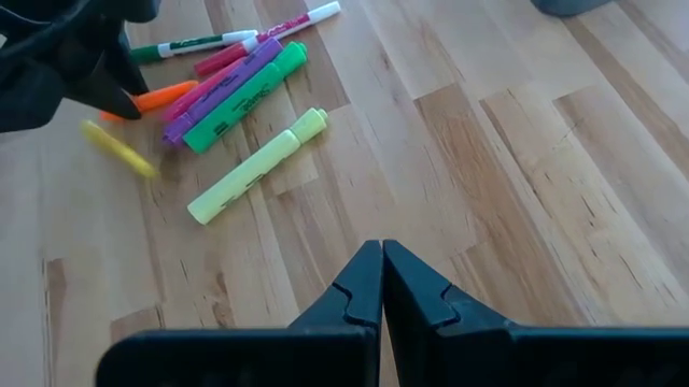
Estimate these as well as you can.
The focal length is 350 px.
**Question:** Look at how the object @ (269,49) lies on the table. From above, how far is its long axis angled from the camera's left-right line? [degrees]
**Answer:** 45°

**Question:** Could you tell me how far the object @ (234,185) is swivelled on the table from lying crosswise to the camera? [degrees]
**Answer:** 40°

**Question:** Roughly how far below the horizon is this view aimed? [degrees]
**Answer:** 70°

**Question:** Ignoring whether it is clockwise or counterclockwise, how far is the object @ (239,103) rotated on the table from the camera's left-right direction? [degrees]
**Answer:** 44°

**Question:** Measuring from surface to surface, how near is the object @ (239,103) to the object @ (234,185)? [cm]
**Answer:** 3 centimeters

